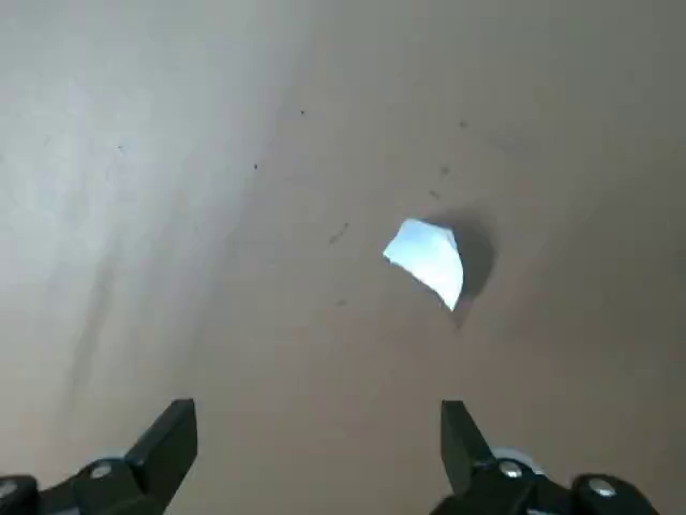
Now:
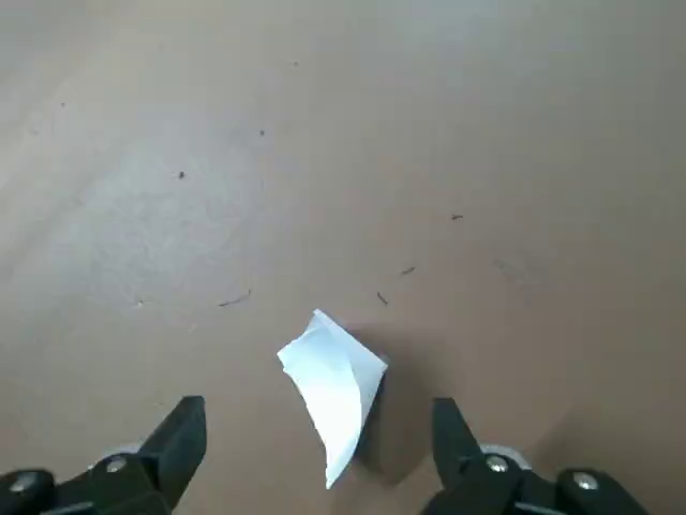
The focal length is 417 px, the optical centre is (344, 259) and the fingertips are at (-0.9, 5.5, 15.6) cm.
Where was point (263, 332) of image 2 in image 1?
[367, 245]
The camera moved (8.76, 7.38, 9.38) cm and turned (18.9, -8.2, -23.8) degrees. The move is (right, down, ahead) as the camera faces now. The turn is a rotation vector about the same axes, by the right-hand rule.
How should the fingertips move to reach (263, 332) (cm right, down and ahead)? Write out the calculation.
In image 1: (367, 245)
Lens distortion: small
Without the rotation = (367, 245) rotated by (-18.9, 8.2, 23.8) degrees = (403, 408)
Disparity in x = 403 - 263 = 140 px
Pixels from centre = 403 - 344 = 59 px
Depth = (focal length * move right - pixels from centre * move ahead) / disparity = (417 * 8.76 - 59 * 9.38) / 140 = (3652.92 - 553.42) / 140 = 3099.5 / 140 = 22.1 cm
Right of the camera = (x - centre x) * depth / focal length = (263 - 344) * 22.1 / 417 = -4.3 cm
Down from the camera = (y - centre y) * depth / focal length = (332 - 259) * 22.1 / 417 = 3.9 cm
Offset = (right, down, depth) - fingertips = (-4.3, 3.9, 22.1) - (-0.9, 5.5, 15.6) = (-3.4, -1.6, 6.5) cm
Is that point where the fingertips would close? no
